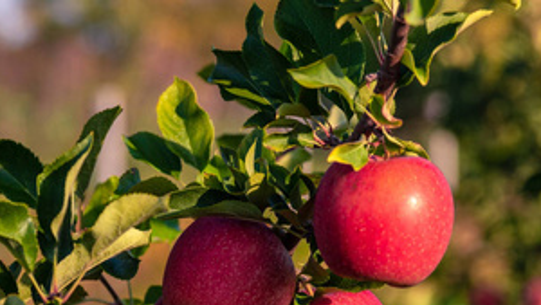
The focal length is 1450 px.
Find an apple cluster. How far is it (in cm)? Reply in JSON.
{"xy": [264, 287], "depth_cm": 79.6}
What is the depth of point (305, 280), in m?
0.85
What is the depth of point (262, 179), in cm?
78.8
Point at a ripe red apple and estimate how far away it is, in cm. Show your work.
Location: (385, 219)
Opposite edges: (314, 226), (453, 213)
Size in pixels = sqrt((453 - 314)^2 + (226 - 213)^2) = 140 px
Real size: about 7.5 cm
Distance = focal length * real size / size in pixels = 1450 * 7.5 / 140 = 77.7 cm
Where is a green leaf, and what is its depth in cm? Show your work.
Location: (60, 197)
Opposite edges: (45, 255), (89, 134)
Size in pixels = sqrt((89 - 45)^2 + (255 - 134)^2) = 129 px
Real size: about 6.9 cm
Distance = focal length * real size / size in pixels = 1450 * 6.9 / 129 = 77.6 cm
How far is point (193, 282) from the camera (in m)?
0.80
